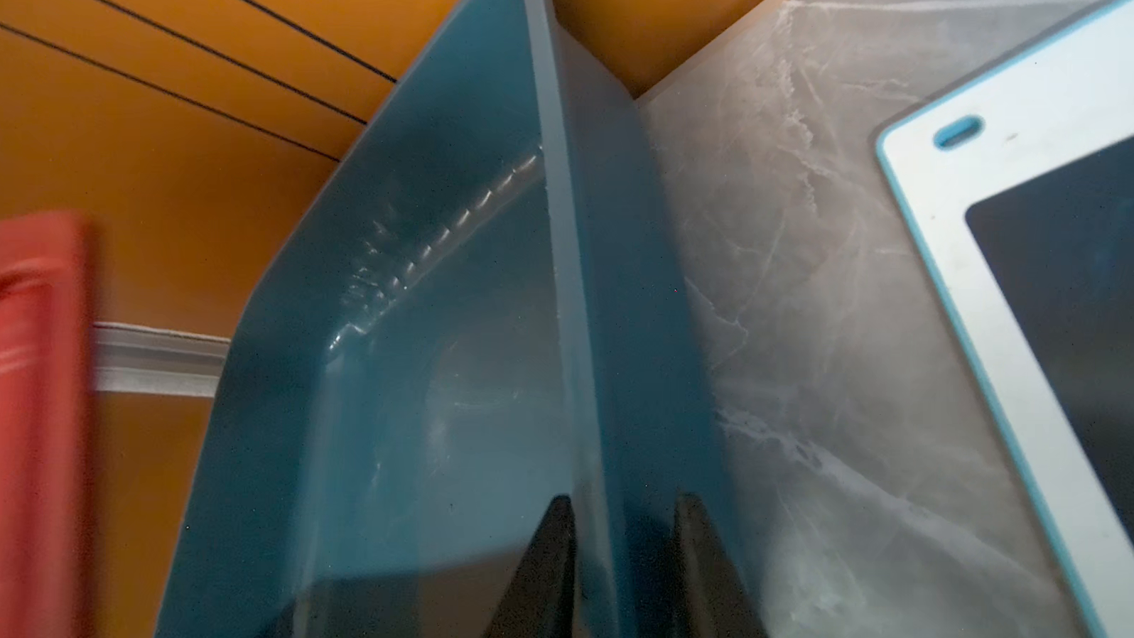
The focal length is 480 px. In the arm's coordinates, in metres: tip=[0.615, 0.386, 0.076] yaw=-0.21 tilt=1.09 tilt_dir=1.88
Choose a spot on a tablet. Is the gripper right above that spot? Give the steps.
Tablet: at (1106, 183)
Where the gripper would land: (767, 510)
Offset right in the image ≈ 0.087 m
Offset up in the image ≈ 0.062 m
Image right, in the arm's axes = (cos(yaw), sin(yaw)) = (cos(-0.21), sin(-0.21)) = (0.978, -0.208)
Image up, in the arm's axes = (-sin(yaw), cos(yaw)) = (0.208, 0.978)
Move = offset right × image right + offset up × image up = 0.087 × (0.978, -0.208) + 0.062 × (0.208, 0.978) = (0.098, 0.043) m
Goal = tip + move = (0.615, 0.386) + (0.098, 0.043) = (0.713, 0.429) m
Length of the move = √(0.098² + 0.043²) = 0.107 m
Lined up (within 0.02 m)? 0.107 ≥ 0.02, so no
